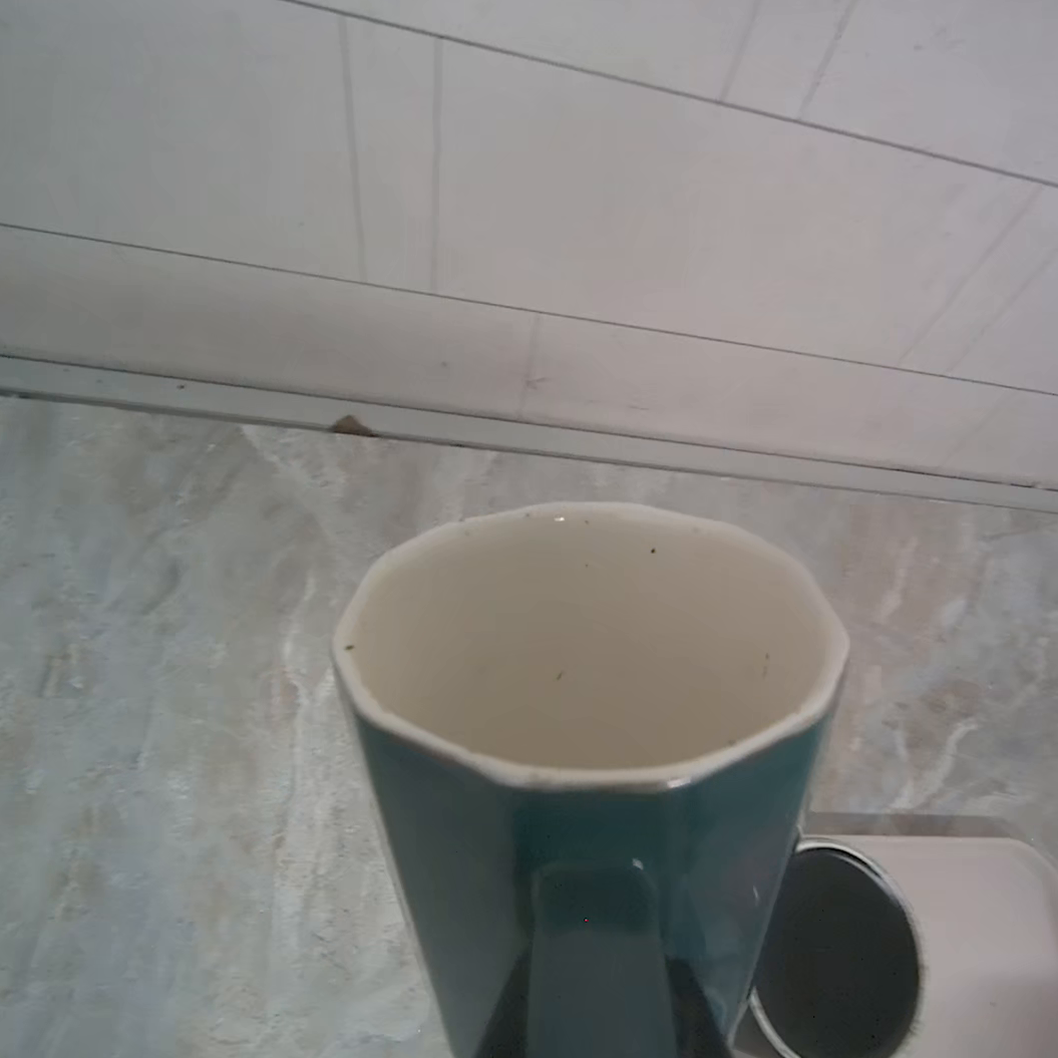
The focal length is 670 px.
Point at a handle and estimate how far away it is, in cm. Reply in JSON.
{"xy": [601, 1039], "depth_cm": 6.8}
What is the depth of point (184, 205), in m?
0.33
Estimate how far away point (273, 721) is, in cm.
33.9
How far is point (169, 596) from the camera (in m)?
0.35
